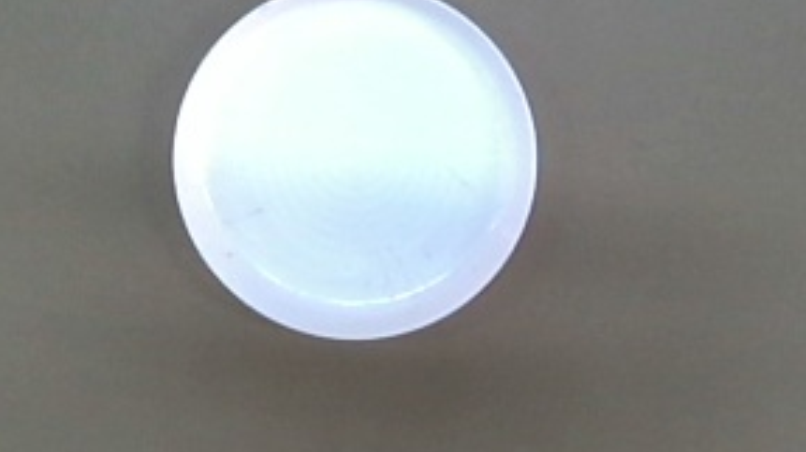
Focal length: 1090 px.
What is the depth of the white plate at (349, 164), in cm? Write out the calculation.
Actual size: about 18.6 cm
Opposite edges: (172, 161), (537, 161)
Size in pixels = 537 - 172 = 365 px
Depth = focal length * actual size / size in pixels = 1090 * 18.6 / 365 = 55.5 cm
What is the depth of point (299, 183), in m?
0.563
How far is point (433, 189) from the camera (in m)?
0.562
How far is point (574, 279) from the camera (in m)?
0.576
